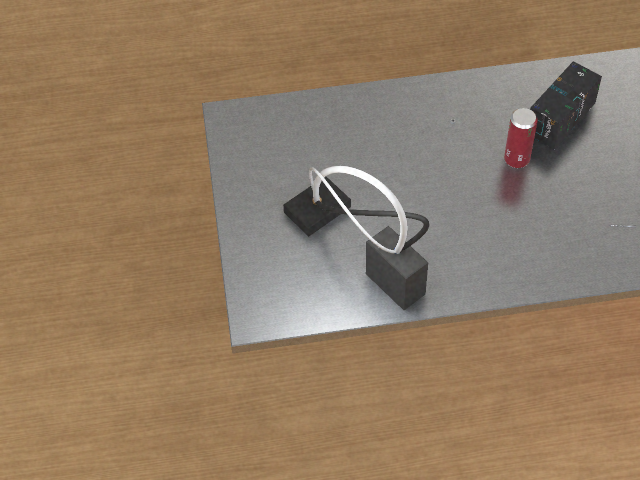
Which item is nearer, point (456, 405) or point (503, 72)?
point (503, 72)

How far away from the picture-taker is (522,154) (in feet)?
7.963

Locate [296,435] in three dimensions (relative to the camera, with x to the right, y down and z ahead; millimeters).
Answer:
(-56, 466, 2875)

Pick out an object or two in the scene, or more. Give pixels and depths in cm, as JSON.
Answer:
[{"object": "can", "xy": [520, 137], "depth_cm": 238.4}]

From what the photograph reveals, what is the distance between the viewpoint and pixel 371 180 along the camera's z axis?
2.058 metres

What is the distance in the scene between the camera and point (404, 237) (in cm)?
215.4

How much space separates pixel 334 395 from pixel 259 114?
759 millimetres

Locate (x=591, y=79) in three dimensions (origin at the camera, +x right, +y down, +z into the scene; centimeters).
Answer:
(55.9, -33.1, 248.6)

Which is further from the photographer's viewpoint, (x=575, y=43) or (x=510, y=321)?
(x=575, y=43)

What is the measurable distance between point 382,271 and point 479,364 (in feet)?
2.641

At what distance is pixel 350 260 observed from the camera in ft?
7.713

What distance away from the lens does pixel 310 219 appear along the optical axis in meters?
2.371

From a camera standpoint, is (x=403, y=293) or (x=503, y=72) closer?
(x=403, y=293)

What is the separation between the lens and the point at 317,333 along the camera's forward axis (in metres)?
2.260

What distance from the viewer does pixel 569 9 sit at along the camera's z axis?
11.978 feet

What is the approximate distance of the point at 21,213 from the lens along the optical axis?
326.8cm

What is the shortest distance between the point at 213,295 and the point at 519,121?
1.062 meters

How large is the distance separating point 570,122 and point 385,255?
547 mm
